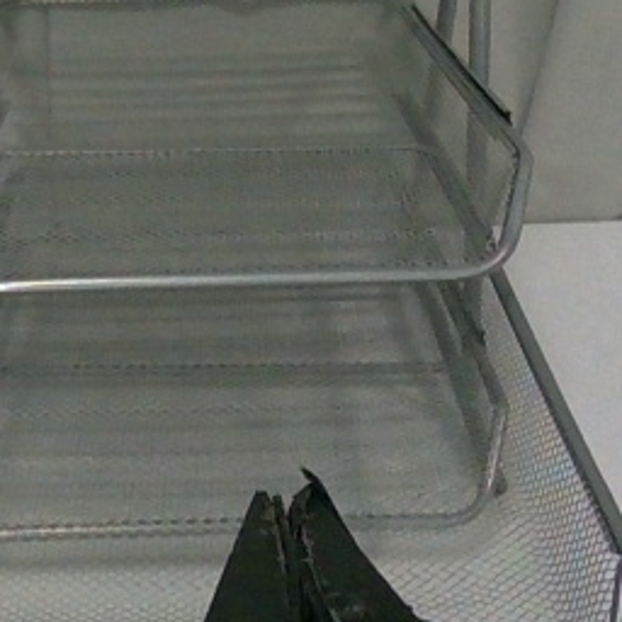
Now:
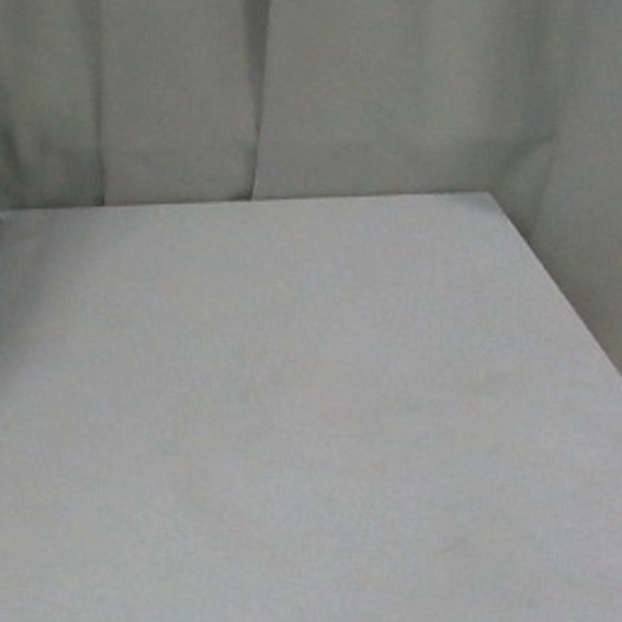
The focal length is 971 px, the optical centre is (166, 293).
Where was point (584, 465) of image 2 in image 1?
hidden
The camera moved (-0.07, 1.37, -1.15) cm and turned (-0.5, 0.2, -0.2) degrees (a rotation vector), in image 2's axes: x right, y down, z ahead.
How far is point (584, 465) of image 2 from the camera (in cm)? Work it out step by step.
Same point in image 1: hidden, so can't triangulate
Estimated depth ≈ 50.1 cm
